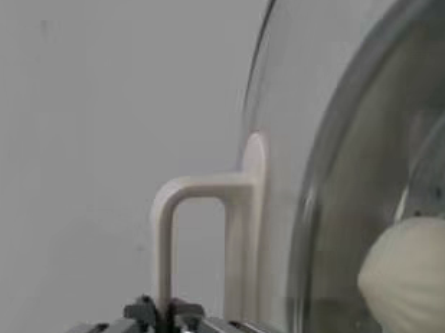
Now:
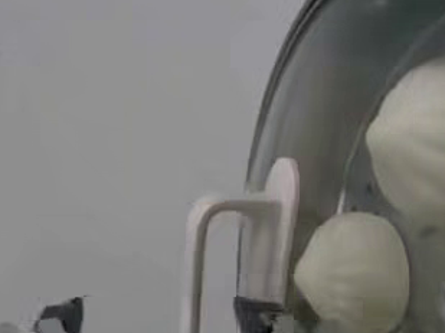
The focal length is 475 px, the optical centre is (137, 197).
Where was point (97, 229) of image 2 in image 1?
[132, 215]
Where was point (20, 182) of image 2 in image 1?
[58, 160]
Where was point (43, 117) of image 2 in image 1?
[87, 95]
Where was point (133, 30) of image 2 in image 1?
[187, 12]
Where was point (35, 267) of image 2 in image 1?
[65, 249]
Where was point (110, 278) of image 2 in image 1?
[141, 267]
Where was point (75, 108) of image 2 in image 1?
[121, 89]
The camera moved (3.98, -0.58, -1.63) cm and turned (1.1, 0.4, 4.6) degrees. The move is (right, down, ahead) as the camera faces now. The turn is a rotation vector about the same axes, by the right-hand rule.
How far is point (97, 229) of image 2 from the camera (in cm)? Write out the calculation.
Match in image 1: (132, 215)
Lens distortion: small
Without the rotation = (132, 215) rotated by (-1.1, -0.4, -4.6) degrees = (131, 225)
Disparity in x = 131 - 97 = 34 px
Pixels from centre = 131 - 137 = -6 px
Depth = (focal length * move right - pixels from centre * move ahead) / disparity = (475 * 3.98 - (-6) * (-1.63)) / 34 = (1890.5 - 9.78) / 34 = 1880.72 / 34 = 55.3 cm
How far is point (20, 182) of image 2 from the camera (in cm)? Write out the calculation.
Match in image 1: (58, 160)
Lens distortion: small
Without the rotation = (58, 160) rotated by (-1.1, -0.4, -4.6) degrees = (52, 176)
Disparity in x = 52 - 20 = 32 px
Pixels from centre = 52 - 137 = -85 px
Depth = (focal length * move right - pixels from centre * move ahead) / disparity = (475 * 3.98 - (-85) * (-1.63)) / 32 = (1890.5 - 138.55) / 32 = 1751.95 / 32 = 54.7 cm
